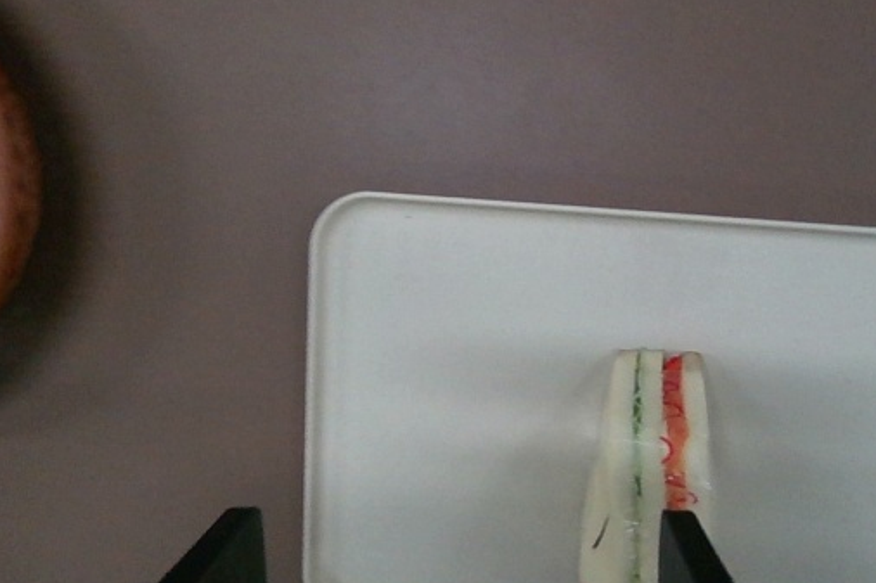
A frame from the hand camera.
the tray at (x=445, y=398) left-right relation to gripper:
left
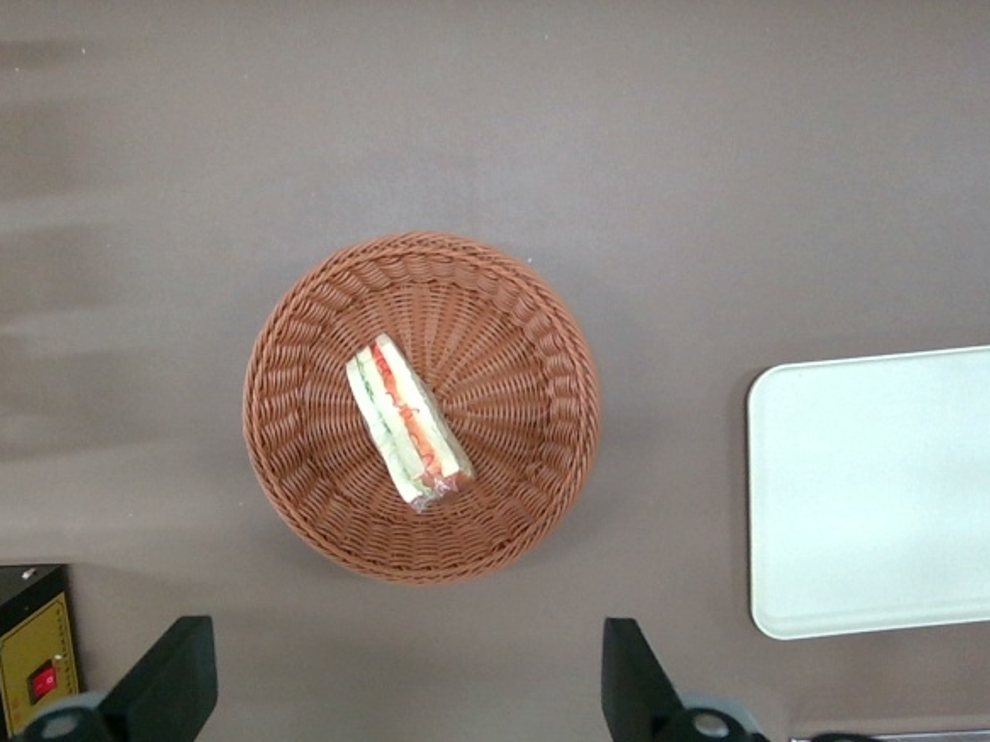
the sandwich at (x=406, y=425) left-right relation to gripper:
left
